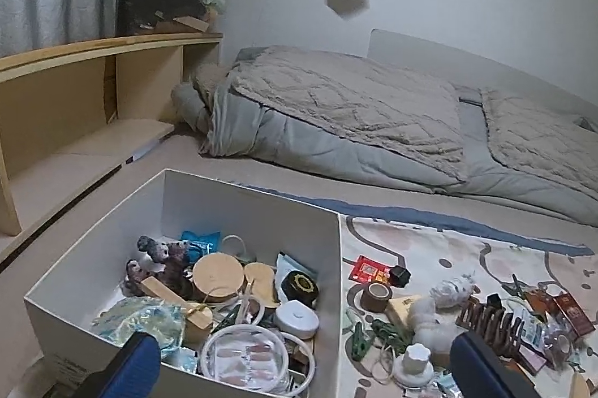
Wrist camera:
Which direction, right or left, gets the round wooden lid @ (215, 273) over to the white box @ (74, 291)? left
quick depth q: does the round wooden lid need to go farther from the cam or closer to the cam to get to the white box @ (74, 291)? closer
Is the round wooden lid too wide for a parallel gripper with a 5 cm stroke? yep
